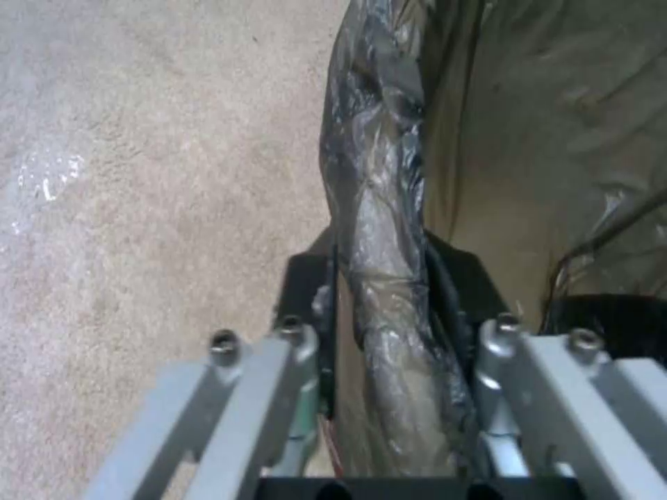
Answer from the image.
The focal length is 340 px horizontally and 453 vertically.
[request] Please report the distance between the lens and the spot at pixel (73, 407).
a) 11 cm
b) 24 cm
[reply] b)
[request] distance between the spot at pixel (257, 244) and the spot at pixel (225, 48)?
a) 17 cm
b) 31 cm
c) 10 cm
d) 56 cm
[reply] a)
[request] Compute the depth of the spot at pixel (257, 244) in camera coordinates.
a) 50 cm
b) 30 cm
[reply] b)
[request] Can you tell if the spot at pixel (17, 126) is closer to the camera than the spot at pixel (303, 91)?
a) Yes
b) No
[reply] a)
